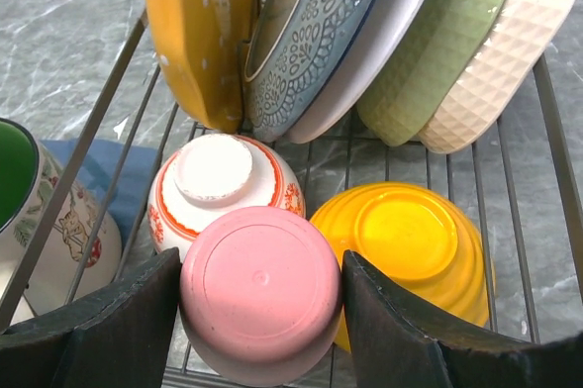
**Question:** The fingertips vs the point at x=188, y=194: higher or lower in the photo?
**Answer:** The fingertips are lower in the photo.

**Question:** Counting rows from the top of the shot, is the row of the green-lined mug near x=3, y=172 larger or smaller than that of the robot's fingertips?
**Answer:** The row number is smaller for the green-lined mug near x=3, y=172.

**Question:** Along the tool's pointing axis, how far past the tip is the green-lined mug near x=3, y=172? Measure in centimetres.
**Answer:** I'd say 11.0 cm.

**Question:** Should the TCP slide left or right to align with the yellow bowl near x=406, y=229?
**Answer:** Pretty sure it's right.

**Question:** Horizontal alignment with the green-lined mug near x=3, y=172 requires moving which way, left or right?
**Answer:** It's left for the green-lined mug near x=3, y=172.

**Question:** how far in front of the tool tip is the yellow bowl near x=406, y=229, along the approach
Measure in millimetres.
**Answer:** 52 mm ahead.

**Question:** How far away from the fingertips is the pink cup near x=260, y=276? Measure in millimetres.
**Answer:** About 23 mm from the pink cup near x=260, y=276.

